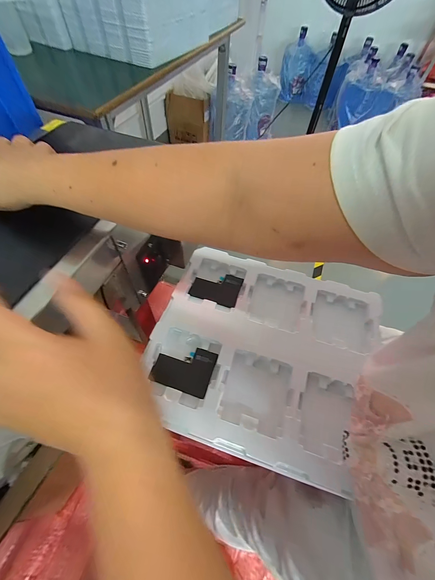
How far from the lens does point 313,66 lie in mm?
2102

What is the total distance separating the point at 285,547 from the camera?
369mm

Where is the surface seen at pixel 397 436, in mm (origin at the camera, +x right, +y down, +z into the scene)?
(141, 114, 190)

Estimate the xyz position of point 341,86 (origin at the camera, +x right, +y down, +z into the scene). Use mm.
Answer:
(941, -1548, 1849)

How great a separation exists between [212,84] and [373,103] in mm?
1231

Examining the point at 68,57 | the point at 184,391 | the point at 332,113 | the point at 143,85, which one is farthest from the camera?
the point at 332,113

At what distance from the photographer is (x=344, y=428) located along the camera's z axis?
0.29 meters

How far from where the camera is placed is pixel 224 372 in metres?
0.33

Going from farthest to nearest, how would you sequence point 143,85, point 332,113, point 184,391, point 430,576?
point 332,113 > point 143,85 > point 184,391 > point 430,576

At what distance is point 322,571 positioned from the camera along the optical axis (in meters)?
0.32

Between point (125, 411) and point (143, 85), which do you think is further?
point (143, 85)

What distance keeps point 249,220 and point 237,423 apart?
0.778ft

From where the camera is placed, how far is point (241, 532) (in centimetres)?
46.8

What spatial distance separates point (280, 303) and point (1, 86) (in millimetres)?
622

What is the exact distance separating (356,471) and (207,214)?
257mm

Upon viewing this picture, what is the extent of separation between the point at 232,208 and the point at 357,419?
231 mm

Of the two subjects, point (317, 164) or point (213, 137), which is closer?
point (317, 164)

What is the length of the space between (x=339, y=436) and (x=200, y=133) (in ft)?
6.54

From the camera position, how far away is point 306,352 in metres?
0.34

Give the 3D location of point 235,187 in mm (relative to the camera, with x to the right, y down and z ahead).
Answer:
(13, -75, 178)

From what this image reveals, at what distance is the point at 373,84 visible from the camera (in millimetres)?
1732

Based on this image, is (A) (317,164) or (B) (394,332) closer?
(A) (317,164)

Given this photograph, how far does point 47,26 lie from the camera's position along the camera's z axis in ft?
2.19
